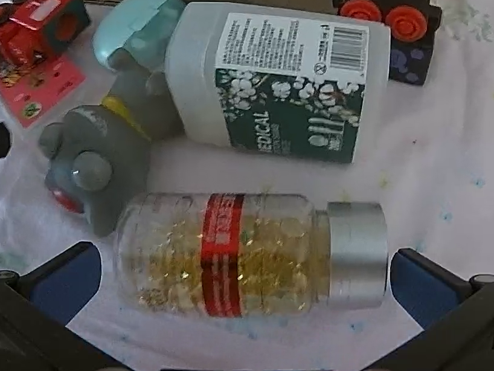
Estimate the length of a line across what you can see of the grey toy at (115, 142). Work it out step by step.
True size ≈ 4.2 cm
Endpoints: (76, 107), (148, 171)
Apparent size = √((148 - 76)² + (171 - 107)²) = 96 px
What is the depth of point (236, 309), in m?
0.145
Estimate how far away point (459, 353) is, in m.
0.061
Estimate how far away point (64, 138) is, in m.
0.182
